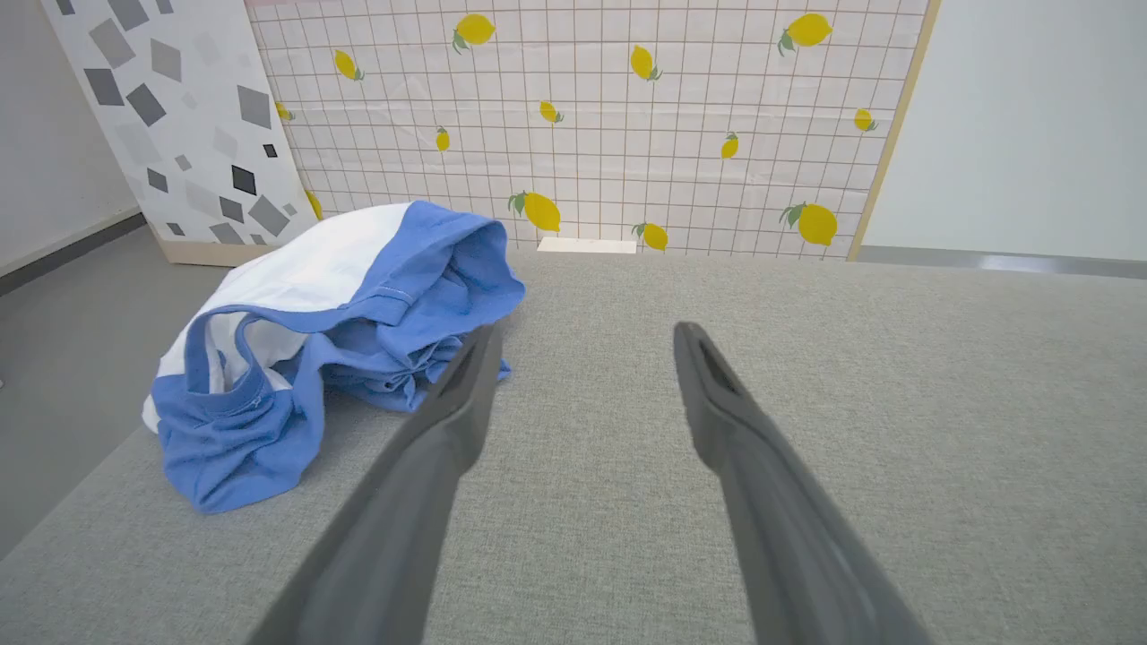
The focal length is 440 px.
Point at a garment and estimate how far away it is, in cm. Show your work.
Position in the image: (332, 332)
Edges: (161, 443), (502, 226)
Size in pixels = sqrt((502 - 161)^2 + (443 - 226)^2) = 404 px
Real size: about 25.8 cm
Depth = focal length * real size / size in pixels = 440 * 25.8 / 404 = 28.1 cm
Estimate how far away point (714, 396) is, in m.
0.08
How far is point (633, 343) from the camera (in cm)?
33.5
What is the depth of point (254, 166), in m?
1.01
